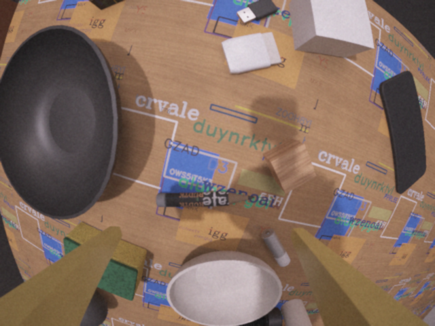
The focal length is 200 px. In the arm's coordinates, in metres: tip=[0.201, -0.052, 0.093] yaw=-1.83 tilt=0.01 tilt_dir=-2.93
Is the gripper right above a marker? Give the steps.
Marker: pixel (199, 199)
Where the gripper would land: (209, 182)
Gap right in the image ≈ -0.008 m
Gap up in the image ≈ -0.012 m
Image right, in the arm's axes = (cos(yaw), sin(yaw)) = (cos(-1.83), sin(-1.83)) = (-0.256, -0.967)
Image up, in the arm's axes = (-sin(yaw), cos(yaw)) = (0.967, -0.256)
Move = gap right × image right + gap up × image up = -0.008 × (-0.256, -0.967) + (-0.012) × (0.967, -0.256) = (-0.010, 0.011) m
Target = tip + move = (0.201, -0.052) + (-0.010, 0.011) = (0.191, -0.041) m
Distance to move = √((-0.010)² + 0.011²) = 0.015 m
Lined up (within 0.02 m)? 0.015 < 0.02, so yes
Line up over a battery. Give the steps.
Battery: pixel (275, 247)
Where the gripper would land: (209, 182)
Gap right in the image ≈ 0.065 m
Gap up in the image ≈ -0.067 m
Image right, in the arm's axes = (cos(yaw), sin(yaw)) = (cos(-1.83), sin(-1.83)) = (-0.256, -0.967)
Image up, in the arm's axes = (-sin(yaw), cos(yaw)) = (0.967, -0.256)
Move = gap right × image right + gap up × image up = 0.065 × (-0.256, -0.967) + (-0.067) × (0.967, -0.256) = (-0.081, -0.046) m
Target = tip + move = (0.201, -0.052) + (-0.081, -0.046) = (0.120, -0.098) m
Distance to move = √((-0.081)² + (-0.046)²) = 0.093 m
Lined up before moving (within 0.02 m)? 0.093 ≥ 0.02, so no
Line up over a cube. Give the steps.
Cube: pixel (289, 164)
Where the gripper would land: (209, 182)
Gap right in the image ≈ 0.063 m
Gap up in the image ≈ 0.024 m
Image right, in the arm's axes = (cos(yaw), sin(yaw)) = (cos(-1.83), sin(-1.83)) = (-0.256, -0.967)
Image up, in the arm's axes = (-sin(yaw), cos(yaw)) = (0.967, -0.256)
Move = gap right × image right + gap up × image up = 0.063 × (-0.256, -0.967) + 0.024 × (0.967, -0.256) = (0.007, -0.067) m
Target = tip + move = (0.201, -0.052) + (0.007, -0.067) = (0.208, -0.119) m
Distance to move = √(0.007² + (-0.067)²) = 0.067 m
Lined up before moving (within 0.02 m)? 0.067 ≥ 0.02, so no
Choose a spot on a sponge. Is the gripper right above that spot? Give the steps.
Sponge: pixel (119, 265)
Where the gripper would land: (209, 182)
Gap right in the image ≈ -0.089 m
Gap up in the image ≈ -0.074 m
Image right, in the arm's axes = (cos(yaw), sin(yaw)) = (cos(-1.83), sin(-1.83)) = (-0.256, -0.967)
Image up, in the arm's axes = (-sin(yaw), cos(yaw)) = (0.967, -0.256)
Move = gap right × image right + gap up × image up = -0.089 × (-0.256, -0.967) + (-0.074) × (0.967, -0.256) = (-0.049, 0.105) m
Target = tip + move = (0.201, -0.052) + (-0.049, 0.105) = (0.152, 0.053) m
Distance to move = √((-0.049)² + 0.105²) = 0.116 m
Lined up (within 0.02 m)? 0.116 ≥ 0.02, so no
